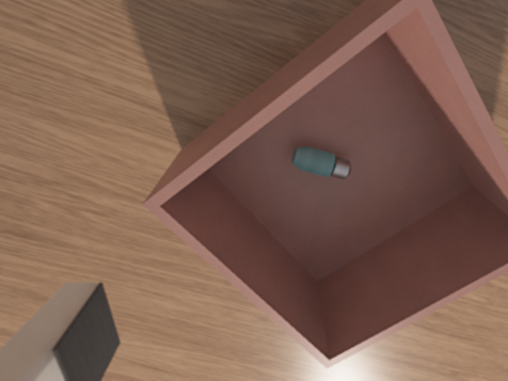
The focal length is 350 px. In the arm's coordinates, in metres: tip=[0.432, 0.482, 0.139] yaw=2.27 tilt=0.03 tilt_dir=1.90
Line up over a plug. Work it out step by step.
Plug: at (320, 162)
Spot straight below the gripper: (295, 123)
Offset right in the image ~ 0.017 m
Offset up in the image ~ -0.023 m
Image right, in the arm's axes = (cos(yaw), sin(yaw)) = (cos(2.27), sin(2.27)) = (-0.644, 0.765)
Image up, in the arm's axes = (-sin(yaw), cos(yaw)) = (-0.765, -0.644)
Move = offset right * image right + offset up * image up = 0.017 * (-0.644, 0.765) + (-0.023) * (-0.765, -0.644) = (0.007, 0.028) m
Goal = tip + move = (0.432, 0.482) + (0.007, 0.028) = (0.439, 0.510) m
Length of the move = sqrt(0.007**2 + 0.028**2) = 0.029 m
Already lined up (within 0.02 m)? 0.029 >= 0.02, so no
